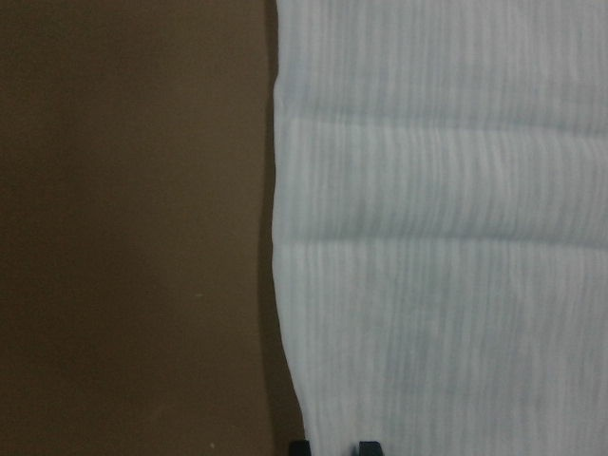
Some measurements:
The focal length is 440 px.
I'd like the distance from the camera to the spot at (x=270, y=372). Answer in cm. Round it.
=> 16
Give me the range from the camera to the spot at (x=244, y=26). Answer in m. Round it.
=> 0.16
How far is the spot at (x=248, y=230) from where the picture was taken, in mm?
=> 158
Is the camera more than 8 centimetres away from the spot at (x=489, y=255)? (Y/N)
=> Y.
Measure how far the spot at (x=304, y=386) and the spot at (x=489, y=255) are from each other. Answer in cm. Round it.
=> 8
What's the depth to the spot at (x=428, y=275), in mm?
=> 164
